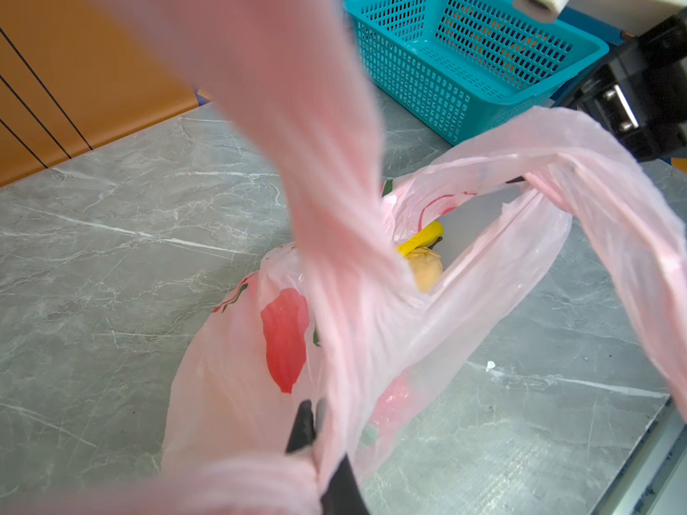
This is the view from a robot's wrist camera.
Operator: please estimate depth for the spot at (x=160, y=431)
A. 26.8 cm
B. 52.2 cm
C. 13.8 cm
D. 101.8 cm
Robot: A. 26.8 cm
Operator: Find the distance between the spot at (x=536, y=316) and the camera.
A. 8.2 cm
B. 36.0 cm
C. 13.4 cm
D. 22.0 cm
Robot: B. 36.0 cm
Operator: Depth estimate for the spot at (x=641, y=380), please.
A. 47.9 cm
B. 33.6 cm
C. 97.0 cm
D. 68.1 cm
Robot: B. 33.6 cm
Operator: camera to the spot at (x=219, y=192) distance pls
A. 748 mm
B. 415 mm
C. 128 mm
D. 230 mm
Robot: B. 415 mm
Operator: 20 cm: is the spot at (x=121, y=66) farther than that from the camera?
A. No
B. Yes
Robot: B. Yes
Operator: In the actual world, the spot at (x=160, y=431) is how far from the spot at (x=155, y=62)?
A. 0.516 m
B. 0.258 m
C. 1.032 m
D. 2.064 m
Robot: A. 0.516 m
